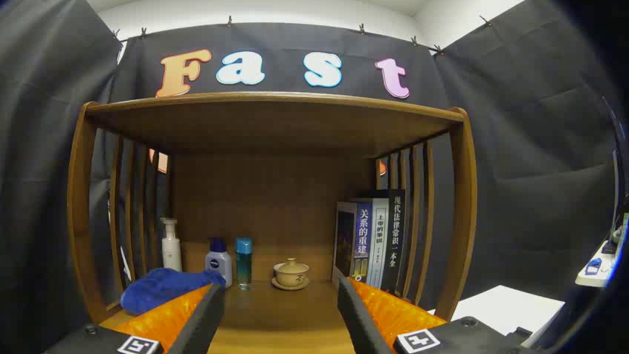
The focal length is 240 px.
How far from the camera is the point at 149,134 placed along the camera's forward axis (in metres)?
0.35

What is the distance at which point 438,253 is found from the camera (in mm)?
994

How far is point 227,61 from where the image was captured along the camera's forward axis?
3.163 ft

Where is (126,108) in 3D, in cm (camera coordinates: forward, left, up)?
(22.9, 23.4, 10.6)

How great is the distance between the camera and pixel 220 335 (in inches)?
11.17

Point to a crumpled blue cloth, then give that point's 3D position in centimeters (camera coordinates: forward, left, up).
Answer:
(165,286), at (33.3, 26.1, -22.7)

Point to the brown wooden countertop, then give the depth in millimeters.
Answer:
(280, 326), 339 millimeters

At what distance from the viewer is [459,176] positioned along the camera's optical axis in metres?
0.31

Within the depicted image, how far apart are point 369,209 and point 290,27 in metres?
1.16

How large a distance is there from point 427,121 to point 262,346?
17.68 inches

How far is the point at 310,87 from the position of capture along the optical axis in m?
1.02

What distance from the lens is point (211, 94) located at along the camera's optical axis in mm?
251

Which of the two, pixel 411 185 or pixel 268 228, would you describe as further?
pixel 268 228

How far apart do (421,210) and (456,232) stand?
0.14m

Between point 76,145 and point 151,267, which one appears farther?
point 151,267

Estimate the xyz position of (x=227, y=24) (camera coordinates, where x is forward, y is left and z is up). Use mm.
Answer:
(990, 421, 950)

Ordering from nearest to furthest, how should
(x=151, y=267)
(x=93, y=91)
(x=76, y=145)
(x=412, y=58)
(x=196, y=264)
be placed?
(x=76, y=145), (x=151, y=267), (x=196, y=264), (x=93, y=91), (x=412, y=58)

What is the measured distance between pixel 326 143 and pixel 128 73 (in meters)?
1.17

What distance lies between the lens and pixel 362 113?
1.003ft
